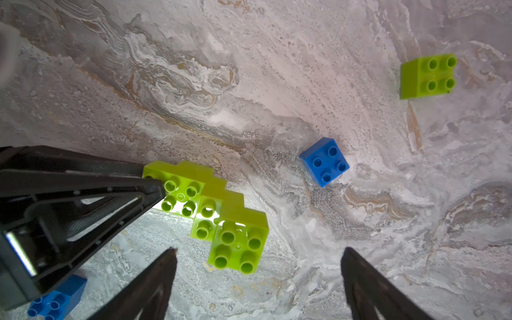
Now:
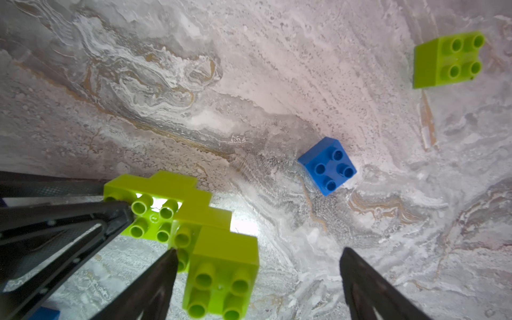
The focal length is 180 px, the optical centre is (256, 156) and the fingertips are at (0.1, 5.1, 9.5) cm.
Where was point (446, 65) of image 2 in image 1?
[425, 80]
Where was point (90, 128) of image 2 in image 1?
[129, 121]
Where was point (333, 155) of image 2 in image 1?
[329, 151]
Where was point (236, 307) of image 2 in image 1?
[250, 261]
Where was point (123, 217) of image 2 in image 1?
[157, 193]
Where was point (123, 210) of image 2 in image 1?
[158, 187]
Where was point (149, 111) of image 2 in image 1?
[177, 109]
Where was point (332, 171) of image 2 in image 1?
[328, 164]
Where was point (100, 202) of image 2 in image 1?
[142, 178]
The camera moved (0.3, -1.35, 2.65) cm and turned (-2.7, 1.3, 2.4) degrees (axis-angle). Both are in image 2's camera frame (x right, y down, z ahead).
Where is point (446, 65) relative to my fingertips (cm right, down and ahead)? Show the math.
Match in image 1: (425, 80)
Lens distortion: small
Corrected for the turn = (425, 80) rotated by (2.7, -1.3, -2.4) degrees = (418, 64)
Shift in x = 418 - 446 = -28 px
Pixels from centre = 418 - 256 = 162 px
Depth = (focal length * move right - pixels from centre * move ahead) / shift = (180 * 0.3 - 162 * 2.65) / (-28) = (54 - 429.3) / (-28) = -375.3 / (-28) = 13.4 cm
Right of the camera ~ 14.3 cm
Down from the camera ~ -6.4 cm
From the fingertips = (right, down, depth) - fingertips = (14.3, -6.4, 13.4) - (0.1, 5.1, 9.5) = (14.2, -11.5, 3.9) cm
Between the fingers? no
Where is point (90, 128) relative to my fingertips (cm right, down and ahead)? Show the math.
Match in image 1: (129, 121)
Lens distortion: small
Corrected for the turn = (129, 121) rotated by (2.7, -1.3, -2.4) degrees = (120, 117)
Shift in x = 120 - 90 = 30 px
Pixels from centre = 120 - 256 = -136 px
Depth = (focal length * move right - pixels from centre * move ahead) / shift = (180 * 0.3 - (-136) * 2.65) / 30 = (54 - (-360.4)) / 30 = 414.4 / 30 = 13.8 cm
Right of the camera = (x - centre x) * depth / focal length = (90 - 256) * 13.8 / 180 = -12.7 cm
Down from the camera = (y - centre y) * depth / focal length = (128 - 156) * 13.8 / 180 = -2.1 cm
From the fingertips = (right, down, depth) - fingertips = (-12.7, -2.1, 13.8) - (0.1, 5.1, 9.5) = (-12.8, -7.2, 4.3) cm
Between the fingers? no
